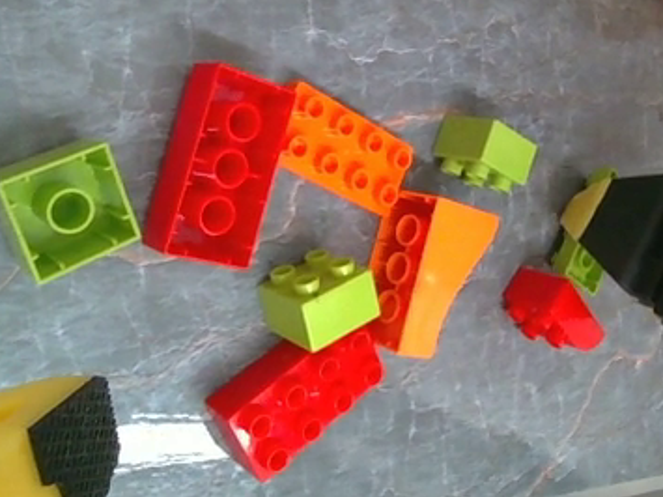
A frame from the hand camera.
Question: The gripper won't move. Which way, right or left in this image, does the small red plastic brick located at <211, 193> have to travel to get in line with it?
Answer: Right

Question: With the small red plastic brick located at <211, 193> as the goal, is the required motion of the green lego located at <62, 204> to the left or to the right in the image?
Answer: Right

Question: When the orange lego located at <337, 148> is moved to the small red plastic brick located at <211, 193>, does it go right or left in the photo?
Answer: Left

